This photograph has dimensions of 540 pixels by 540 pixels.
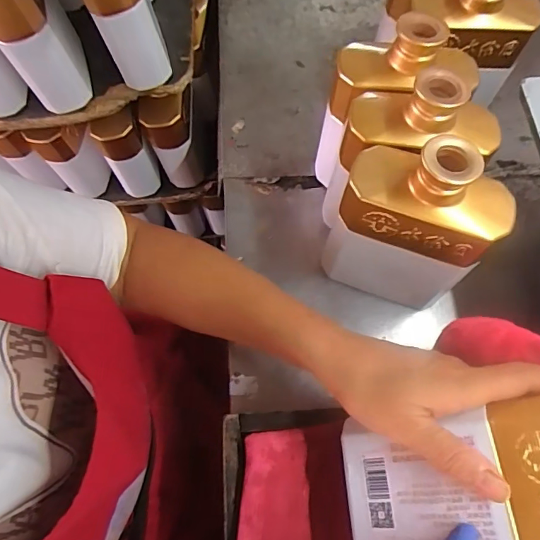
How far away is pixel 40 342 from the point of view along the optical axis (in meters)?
0.299

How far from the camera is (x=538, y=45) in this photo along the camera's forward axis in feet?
1.893

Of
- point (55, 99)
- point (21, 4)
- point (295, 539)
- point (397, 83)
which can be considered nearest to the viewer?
point (295, 539)

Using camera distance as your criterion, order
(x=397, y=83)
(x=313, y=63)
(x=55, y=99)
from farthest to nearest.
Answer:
(x=313, y=63) → (x=55, y=99) → (x=397, y=83)

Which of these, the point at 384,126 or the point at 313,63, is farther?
the point at 313,63

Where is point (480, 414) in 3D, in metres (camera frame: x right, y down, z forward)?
(0.120, 0.082, 0.249)

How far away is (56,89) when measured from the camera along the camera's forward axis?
45.1 centimetres

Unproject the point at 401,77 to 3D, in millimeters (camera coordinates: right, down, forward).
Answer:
(101, -148, 337)

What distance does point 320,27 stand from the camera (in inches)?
21.32

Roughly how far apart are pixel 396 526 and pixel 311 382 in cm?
14.0

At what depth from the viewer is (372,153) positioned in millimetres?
314

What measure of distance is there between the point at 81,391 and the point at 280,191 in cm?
26.5

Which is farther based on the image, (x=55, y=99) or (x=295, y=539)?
(x=55, y=99)

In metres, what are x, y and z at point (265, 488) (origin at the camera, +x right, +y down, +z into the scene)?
(-0.003, 0.150, 0.300)

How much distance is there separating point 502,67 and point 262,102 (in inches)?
9.50

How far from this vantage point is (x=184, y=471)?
17.76 inches

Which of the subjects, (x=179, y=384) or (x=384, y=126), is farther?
(x=179, y=384)

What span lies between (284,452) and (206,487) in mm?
182

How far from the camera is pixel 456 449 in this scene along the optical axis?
0.236 m

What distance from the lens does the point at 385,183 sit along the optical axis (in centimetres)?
30.1

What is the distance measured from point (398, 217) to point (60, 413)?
0.899 feet

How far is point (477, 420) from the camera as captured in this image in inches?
9.78

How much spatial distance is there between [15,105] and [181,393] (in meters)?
0.363
